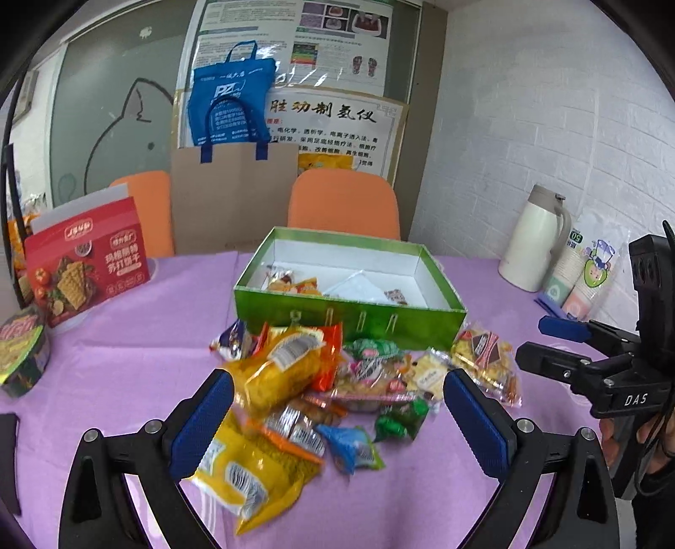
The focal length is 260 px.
Question: quick q: point x=498, y=376 farther from cam than point x=189, y=284? Yes or no?
Answer: no

Question: Which of point x=399, y=157 and point x=477, y=350 is the camera farther from?
Answer: point x=399, y=157

Question: Please report the distance between the lens and point x=124, y=265.
Answer: 0.319 meters

Question: From where this photo was taken, how far away is point x=463, y=268?
Answer: 0.572 meters

Question: Work out how far point x=433, y=303 is from the camera's viewpoint.
Answer: 0.394 meters

